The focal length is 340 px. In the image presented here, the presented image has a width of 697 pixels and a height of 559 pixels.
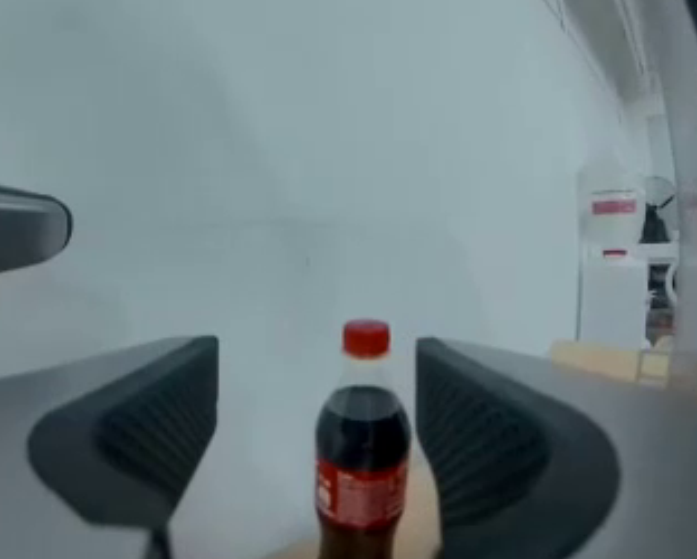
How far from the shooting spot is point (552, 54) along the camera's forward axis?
1226mm

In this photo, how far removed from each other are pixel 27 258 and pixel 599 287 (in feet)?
5.88

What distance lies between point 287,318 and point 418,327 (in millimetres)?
284

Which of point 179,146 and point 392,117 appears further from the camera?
point 392,117

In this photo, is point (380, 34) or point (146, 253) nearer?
point (146, 253)

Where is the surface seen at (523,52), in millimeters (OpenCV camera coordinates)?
(662, -760, 964)

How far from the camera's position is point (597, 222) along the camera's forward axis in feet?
4.43

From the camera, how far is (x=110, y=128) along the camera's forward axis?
266 millimetres

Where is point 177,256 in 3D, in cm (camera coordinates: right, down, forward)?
(-18.3, -1.8, 33.9)

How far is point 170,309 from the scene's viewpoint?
1.125 ft

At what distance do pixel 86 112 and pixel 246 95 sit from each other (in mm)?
190

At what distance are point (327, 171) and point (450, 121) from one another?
365mm

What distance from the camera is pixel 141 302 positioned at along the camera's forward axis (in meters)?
0.32

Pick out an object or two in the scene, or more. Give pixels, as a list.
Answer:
- bottle [360,499]

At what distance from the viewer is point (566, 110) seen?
1328 millimetres

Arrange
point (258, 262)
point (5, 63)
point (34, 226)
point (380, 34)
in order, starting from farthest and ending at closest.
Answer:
point (380, 34), point (258, 262), point (5, 63), point (34, 226)

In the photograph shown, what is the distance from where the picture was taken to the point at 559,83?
4.168ft

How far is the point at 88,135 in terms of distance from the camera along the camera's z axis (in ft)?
0.83
